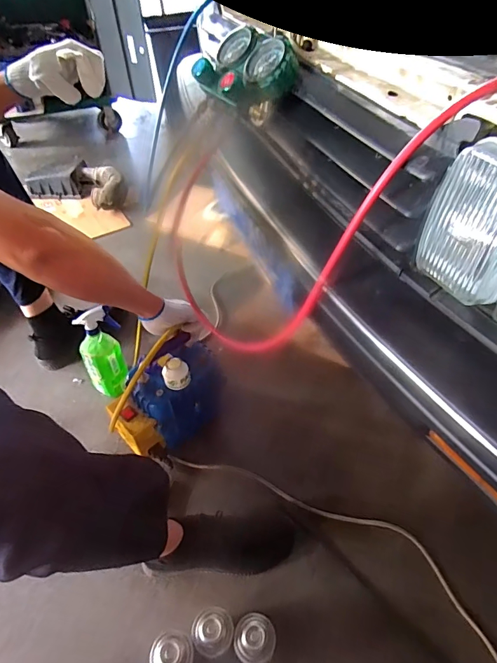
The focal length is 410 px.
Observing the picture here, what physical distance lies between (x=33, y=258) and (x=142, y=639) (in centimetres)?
73.2

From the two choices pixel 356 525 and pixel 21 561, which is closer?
pixel 21 561

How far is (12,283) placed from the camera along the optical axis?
108.2 cm

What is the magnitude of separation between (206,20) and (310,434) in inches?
43.97

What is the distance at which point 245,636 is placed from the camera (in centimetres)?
65.0

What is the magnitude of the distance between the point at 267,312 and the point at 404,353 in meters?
0.764

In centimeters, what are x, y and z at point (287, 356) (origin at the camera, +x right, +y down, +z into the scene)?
(10.9, 7.0, 113.8)

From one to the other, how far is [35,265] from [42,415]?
236 mm

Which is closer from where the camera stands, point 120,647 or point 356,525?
point 120,647

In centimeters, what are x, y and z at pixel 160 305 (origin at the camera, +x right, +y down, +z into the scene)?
(-17.9, -5.4, 82.5)

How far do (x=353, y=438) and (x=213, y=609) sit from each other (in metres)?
0.613

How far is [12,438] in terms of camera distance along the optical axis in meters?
0.406

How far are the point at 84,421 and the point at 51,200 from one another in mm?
1414

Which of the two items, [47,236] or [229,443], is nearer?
[47,236]

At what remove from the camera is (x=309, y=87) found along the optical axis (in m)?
0.630

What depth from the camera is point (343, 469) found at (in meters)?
1.152

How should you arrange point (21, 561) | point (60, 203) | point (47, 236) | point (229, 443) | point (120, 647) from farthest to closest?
point (60, 203) > point (229, 443) > point (120, 647) > point (47, 236) > point (21, 561)

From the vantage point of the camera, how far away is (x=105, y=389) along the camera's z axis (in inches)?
44.10

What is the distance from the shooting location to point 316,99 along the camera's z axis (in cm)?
60.3

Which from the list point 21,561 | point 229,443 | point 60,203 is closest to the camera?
point 21,561

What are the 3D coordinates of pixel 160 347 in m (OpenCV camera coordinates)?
(-0.182, 0.032, 0.841)

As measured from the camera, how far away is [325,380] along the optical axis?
1151 mm

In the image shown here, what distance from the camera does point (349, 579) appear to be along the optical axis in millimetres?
793
